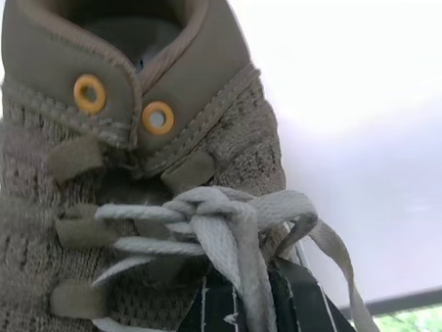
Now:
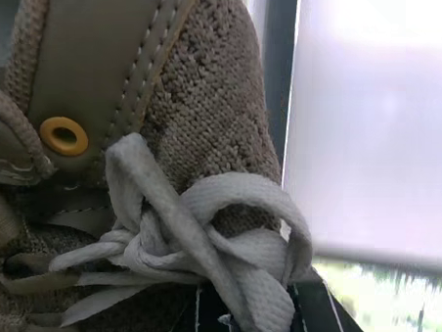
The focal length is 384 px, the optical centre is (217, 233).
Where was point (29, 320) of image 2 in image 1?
moved
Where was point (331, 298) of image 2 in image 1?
on the gripper
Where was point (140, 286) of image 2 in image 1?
on the gripper
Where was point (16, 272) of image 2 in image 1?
on the gripper
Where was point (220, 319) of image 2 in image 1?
on the gripper
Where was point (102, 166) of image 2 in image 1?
on the gripper
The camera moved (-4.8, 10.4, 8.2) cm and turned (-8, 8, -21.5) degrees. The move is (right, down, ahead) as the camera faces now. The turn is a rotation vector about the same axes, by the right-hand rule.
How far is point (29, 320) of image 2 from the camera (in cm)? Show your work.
In image 1: it moved, so can't triangulate
Depth ≈ 9.4 cm
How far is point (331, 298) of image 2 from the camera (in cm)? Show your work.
In image 1: it moves with the camera, so can't triangulate
Depth ≈ 7.4 cm
